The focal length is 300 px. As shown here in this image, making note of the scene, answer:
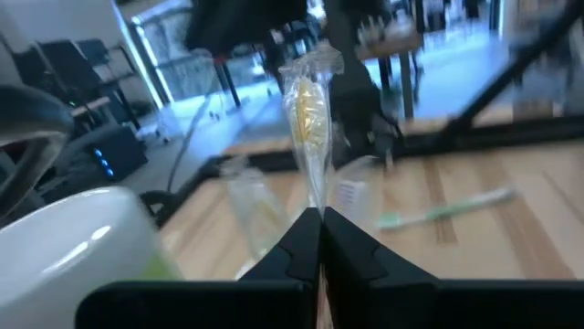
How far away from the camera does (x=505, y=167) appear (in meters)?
0.44

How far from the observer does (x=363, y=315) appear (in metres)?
0.06

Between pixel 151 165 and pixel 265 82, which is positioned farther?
pixel 265 82

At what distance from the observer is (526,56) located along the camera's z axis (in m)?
0.40

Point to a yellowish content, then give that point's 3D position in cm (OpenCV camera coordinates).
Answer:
[309, 110], at (0.6, -2.3, 12.0)

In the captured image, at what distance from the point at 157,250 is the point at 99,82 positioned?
431.0 cm

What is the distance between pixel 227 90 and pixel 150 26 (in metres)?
1.59

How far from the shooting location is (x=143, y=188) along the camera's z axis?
295.6 centimetres

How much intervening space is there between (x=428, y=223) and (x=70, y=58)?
4.28m

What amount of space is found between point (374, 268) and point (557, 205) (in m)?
0.42

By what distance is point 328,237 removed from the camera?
0.278ft

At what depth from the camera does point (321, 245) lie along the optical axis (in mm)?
85

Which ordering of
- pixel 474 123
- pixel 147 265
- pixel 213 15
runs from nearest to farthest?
pixel 147 265 < pixel 213 15 < pixel 474 123

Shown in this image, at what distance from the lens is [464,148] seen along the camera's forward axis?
0.50 metres

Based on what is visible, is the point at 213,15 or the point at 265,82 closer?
the point at 213,15

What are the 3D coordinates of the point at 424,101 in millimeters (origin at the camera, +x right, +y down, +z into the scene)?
(1167, -583, 2624)

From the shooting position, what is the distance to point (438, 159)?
19.84 inches

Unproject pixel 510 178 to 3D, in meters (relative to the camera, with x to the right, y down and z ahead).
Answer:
(0.306, 0.016, 0.413)
